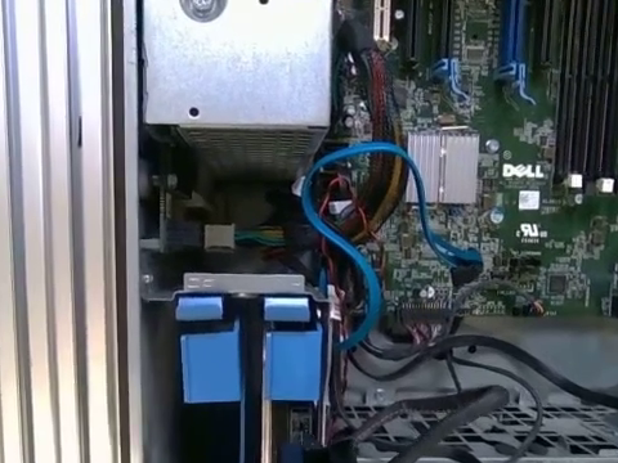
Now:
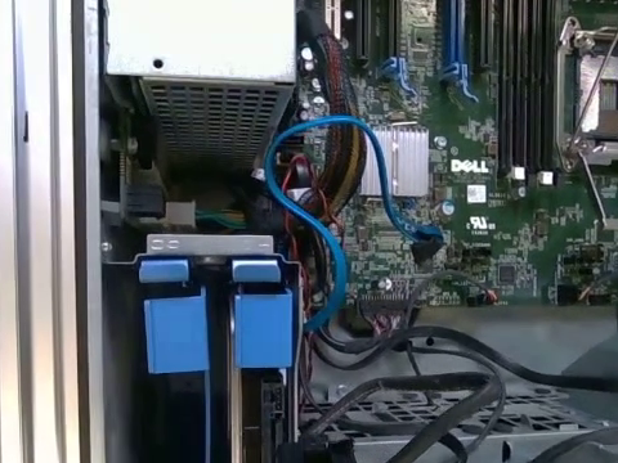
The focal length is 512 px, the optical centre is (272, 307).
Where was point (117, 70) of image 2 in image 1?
[155, 120]
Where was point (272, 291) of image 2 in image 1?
[302, 328]
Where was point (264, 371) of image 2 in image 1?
[293, 402]
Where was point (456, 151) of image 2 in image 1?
[509, 155]
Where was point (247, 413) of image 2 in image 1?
[277, 438]
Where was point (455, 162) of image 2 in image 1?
[507, 167]
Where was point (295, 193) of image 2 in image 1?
[336, 206]
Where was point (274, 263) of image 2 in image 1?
[305, 302]
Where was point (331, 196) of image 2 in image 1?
[371, 214]
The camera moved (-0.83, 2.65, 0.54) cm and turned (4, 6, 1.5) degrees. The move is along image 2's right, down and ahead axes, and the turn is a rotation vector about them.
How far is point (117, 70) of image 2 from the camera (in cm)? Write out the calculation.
Same point in image 1: (155, 120)
Lens distortion: small
With the camera's turn undone = (155, 120) rotated by (-4, -6, -1.5) degrees = (96, 158)
Disparity in y = 158 - 70 = 88 px
Pixels from centre = 158 - 307 = -149 px
Depth = (focal length * move down - pixels from centre * move ahead) / disparity = (512 * 2.65 - (-149) * 0.54) / 88 = (1356.8 - (-80.46)) / 88 = 1437.26 / 88 = 16.3 cm
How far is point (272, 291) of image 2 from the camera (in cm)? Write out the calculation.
Same point in image 1: (302, 328)
Lens distortion: small
With the camera's turn undone = (302, 328) rotated by (-4, -6, -1.5) degrees = (249, 364)
Disparity in y = 364 - 291 = 73 px
Pixels from centre = 364 - 307 = 57 px
Depth = (focal length * move down - pixels from centre * move ahead) / disparity = (512 * 2.65 - 57 * 0.54) / 73 = (1356.8 - 30.78) / 73 = 1326.02 / 73 = 18.2 cm
